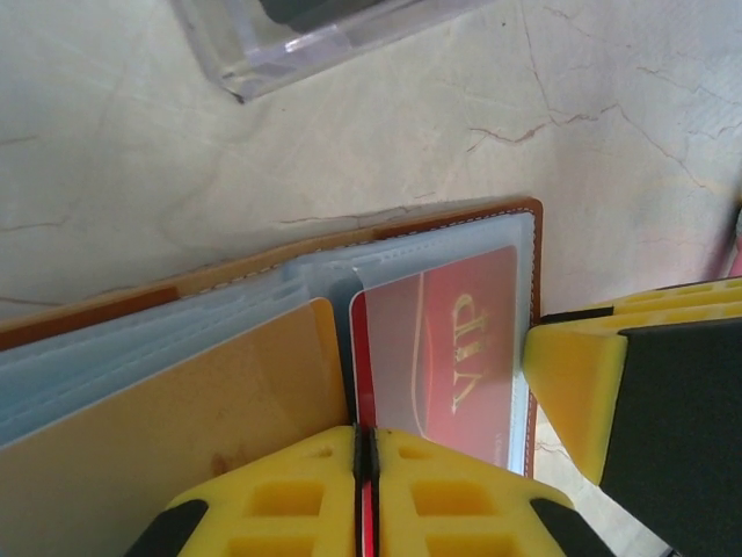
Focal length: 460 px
### In a horizontally flipped copy of this image, which side of the red VIP card at (446,360) would the yellow-orange card at (174,428) be on, right or left?
Right.

### Which side of the red VIP card at (446,360), left or right as the camera sees it, would you poke so that it slides closer to the yellow-orange card at (174,428)?
Right.

### Compared with the red VIP card at (446,360), does the yellow-orange card at (174,428) need the focus ring turned more toward infinity?
No.

